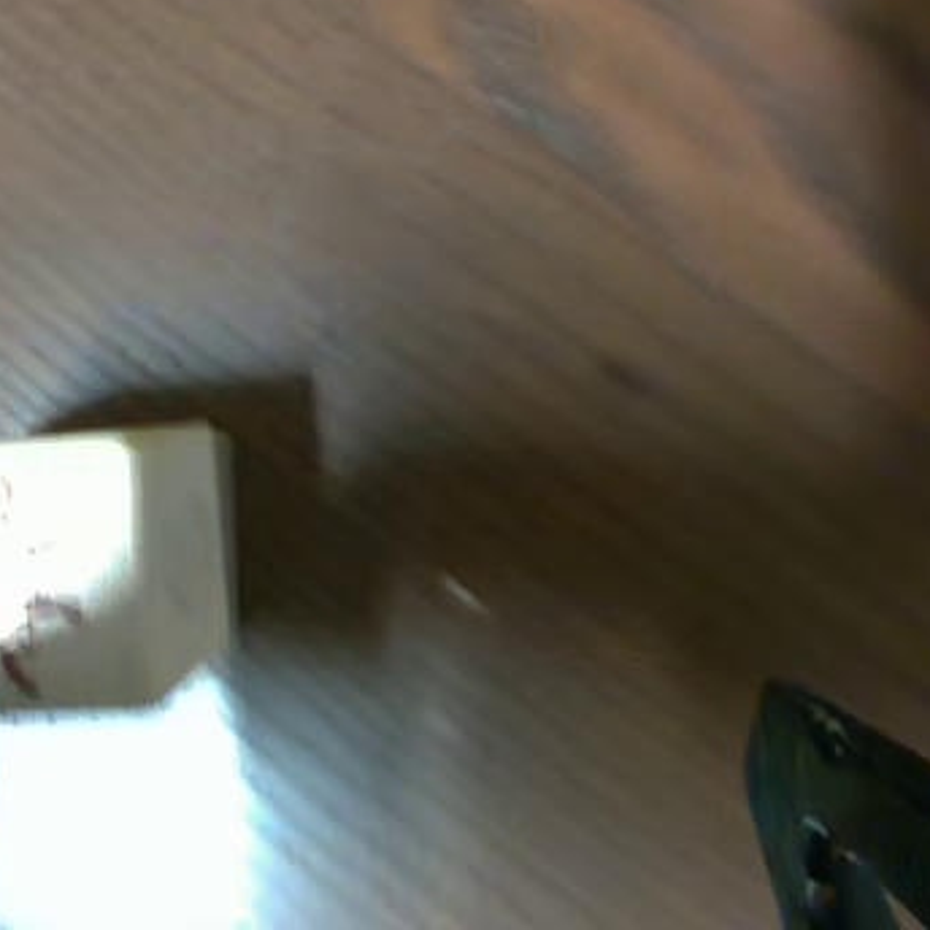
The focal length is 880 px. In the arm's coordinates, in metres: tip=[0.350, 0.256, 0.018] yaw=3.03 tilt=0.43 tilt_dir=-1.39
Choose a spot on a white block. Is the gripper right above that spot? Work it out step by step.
White block: at (63, 542)
Spot straight below the gripper: (376, 687)
Gap right in the image ≈ -0.031 m
Gap up in the image ≈ 0.024 m
Image right, in the arm's axes = (cos(yaw), sin(yaw)) = (cos(3.03), sin(3.03)) = (-0.994, 0.111)
Image up, in the arm's axes = (-sin(yaw), cos(yaw)) = (-0.111, -0.994)
Move = gap right · image right + gap up · image up = -0.031 · (-0.994, 0.111) + 0.024 · (-0.111, -0.994) = (0.028, -0.027) m
Target = tip + move = (0.350, 0.256) + (0.028, -0.027) = (0.378, 0.229) m
Distance to move = √(0.028² + (-0.027)²) = 0.039 m
Lined up (within 0.02 m)? 0.039 ≥ 0.02, so no
